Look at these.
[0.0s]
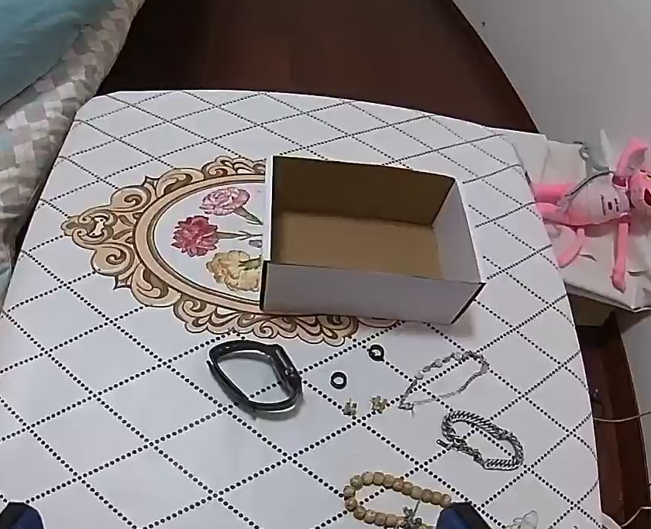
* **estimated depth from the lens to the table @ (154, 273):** 16.0 inches.
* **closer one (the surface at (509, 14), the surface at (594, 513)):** The surface at (594, 513).
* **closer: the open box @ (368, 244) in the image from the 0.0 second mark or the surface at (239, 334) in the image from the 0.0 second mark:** The surface at (239, 334) in the image from the 0.0 second mark.
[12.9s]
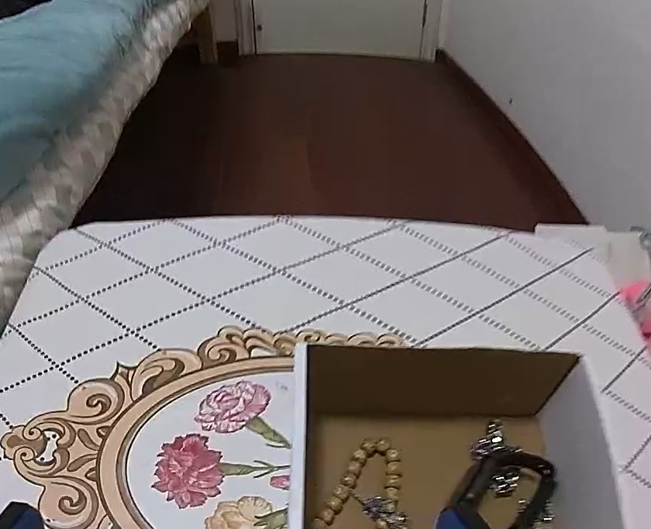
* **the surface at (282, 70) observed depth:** 77.0 inches.
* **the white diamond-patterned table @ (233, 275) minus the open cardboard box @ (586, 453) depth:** 5.7 inches.
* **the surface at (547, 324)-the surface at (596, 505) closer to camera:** The surface at (596, 505).
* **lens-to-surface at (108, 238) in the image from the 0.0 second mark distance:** 16.6 inches.
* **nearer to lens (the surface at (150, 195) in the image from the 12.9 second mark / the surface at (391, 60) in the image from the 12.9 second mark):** The surface at (150, 195) in the image from the 12.9 second mark.
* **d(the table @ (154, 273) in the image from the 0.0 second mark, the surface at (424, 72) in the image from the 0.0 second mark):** 56.0 inches.
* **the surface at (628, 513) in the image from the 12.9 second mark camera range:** 7.3 inches.
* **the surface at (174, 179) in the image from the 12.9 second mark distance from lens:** 50.0 inches.
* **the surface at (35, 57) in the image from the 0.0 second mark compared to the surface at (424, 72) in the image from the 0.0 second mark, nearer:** The surface at (35, 57) in the image from the 0.0 second mark.
